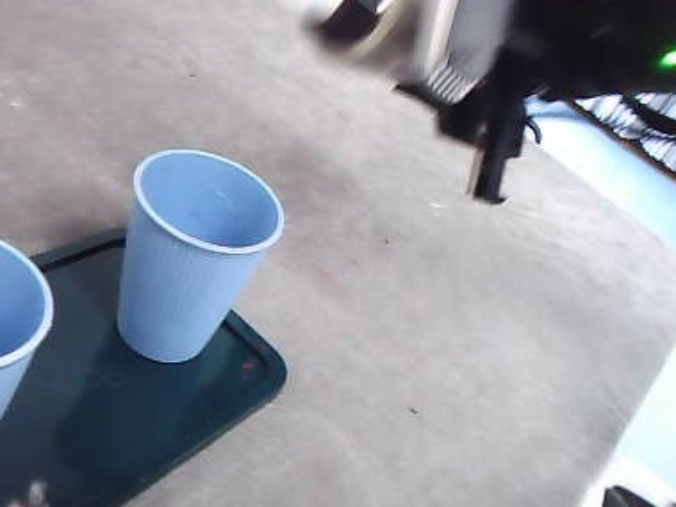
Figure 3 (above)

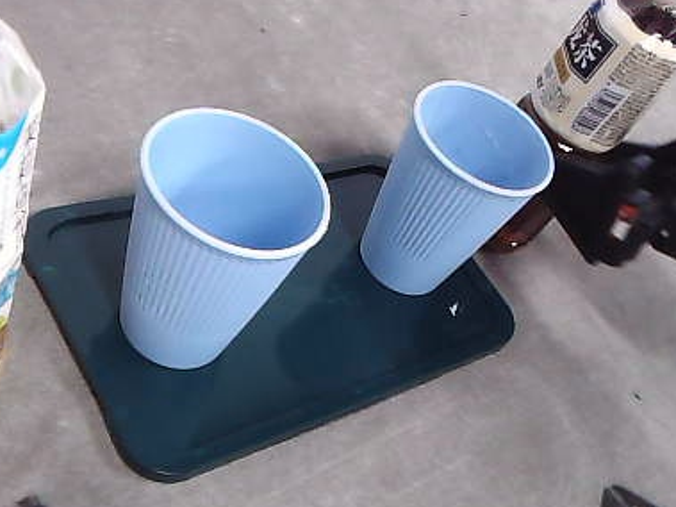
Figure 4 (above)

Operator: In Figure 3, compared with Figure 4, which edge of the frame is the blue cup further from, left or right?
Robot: right
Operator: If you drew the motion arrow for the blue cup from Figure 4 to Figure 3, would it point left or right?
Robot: left
